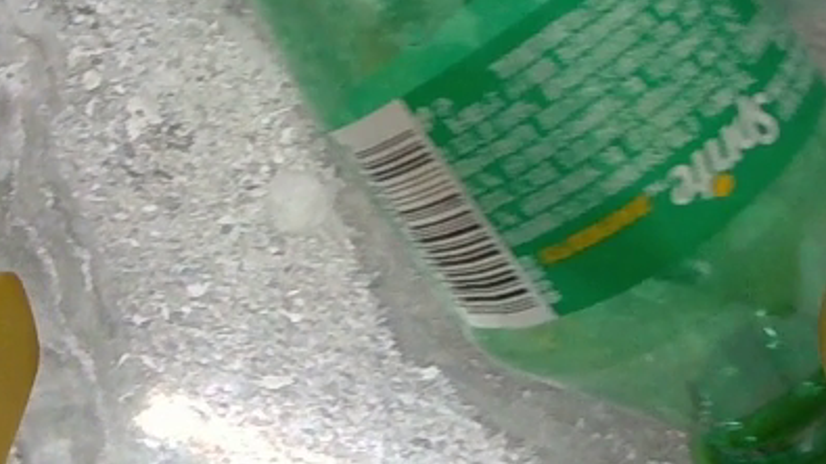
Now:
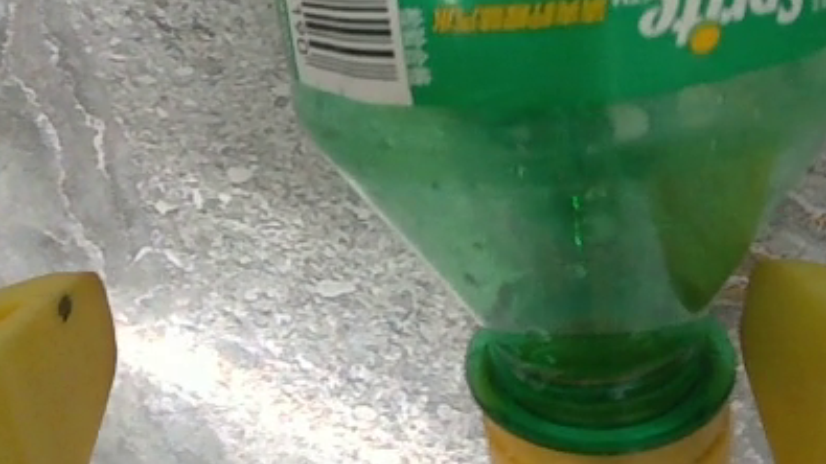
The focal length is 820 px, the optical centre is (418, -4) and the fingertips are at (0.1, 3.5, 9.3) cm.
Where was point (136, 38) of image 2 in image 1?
[112, 183]
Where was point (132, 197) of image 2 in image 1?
[114, 312]
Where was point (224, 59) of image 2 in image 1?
[180, 197]
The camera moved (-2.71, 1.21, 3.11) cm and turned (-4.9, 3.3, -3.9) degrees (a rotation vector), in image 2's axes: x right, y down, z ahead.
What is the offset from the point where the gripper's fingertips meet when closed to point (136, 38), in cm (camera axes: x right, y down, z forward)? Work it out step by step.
Same point in image 1: (112, 183)
Lens distortion: small
Without the rotation = (112, 183) rotated by (4.9, -3.3, 3.9) degrees = (52, 91)
Parallax in x = 52 - 136 = -84 px
Pixels from centre = 52 - 418 = -366 px
Depth = (focal length · move right - pixels from centre · move ahead) / parallax = (820 · (-2.71) - (-366) · 3.11) / (-84) = (-2222.2 - (-1138.26)) / (-84) = -1083.94 / (-84) = 12.9 cm
Right of the camera = (x - centre x) · depth / focal length = (136 - 418) · 12.9 / 820 = -4.4 cm
Down from the camera = (y - centre y) · depth / focal length = (38 - (-4)) · 12.9 / 820 = 0.7 cm
From the fingertips = (right, down, depth) - fingertips = (-4.4, 0.7, 12.9) - (0.1, 3.5, 9.3) = (-4.5, -2.8, 3.6) cm
Would closing now pinch that exact spot? no
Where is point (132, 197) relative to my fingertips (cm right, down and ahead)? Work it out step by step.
Same point in image 1: (114, 312)
Lens distortion: small
Without the rotation = (114, 312) rotated by (4.9, -3.3, 3.9) degrees = (50, 218)
Parallax in x = 50 - 132 = -82 px
Pixels from centre = 50 - 418 = -368 px
Depth = (focal length · move right - pixels from centre · move ahead) / parallax = (820 · (-2.71) - (-368) · 3.11) / (-82) = (-2222.2 - (-1144.48)) / (-82) = -1077.72 / (-82) = 13.1 cm
Right of the camera = (x - centre x) · depth / focal length = (132 - 418) · 13.1 / 820 = -4.6 cm
Down from the camera = (y - centre y) · depth / focal length = (197 - (-4)) · 13.1 / 820 = 3.2 cm
From the fingertips = (right, down, depth) - fingertips = (-4.6, 3.2, 13.1) - (0.1, 3.5, 9.3) = (-4.7, -0.3, 3.8) cm
Would closing now pinch that exact spot? no
